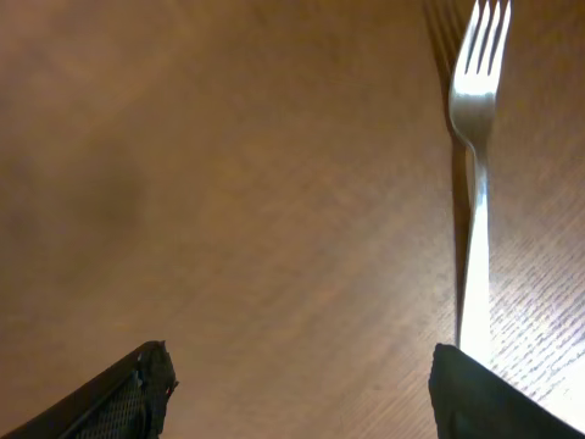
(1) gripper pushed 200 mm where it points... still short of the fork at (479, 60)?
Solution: No
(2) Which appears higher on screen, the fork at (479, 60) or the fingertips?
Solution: In the photo, the fork at (479, 60) appears higher than the fingertips.
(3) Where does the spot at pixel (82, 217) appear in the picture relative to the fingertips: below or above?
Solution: In the picture, the spot at pixel (82, 217) is above the fingertips.
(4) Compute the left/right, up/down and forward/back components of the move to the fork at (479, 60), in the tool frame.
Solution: It's 0.098 m right, 0.061 m up and 0.157 m forward.
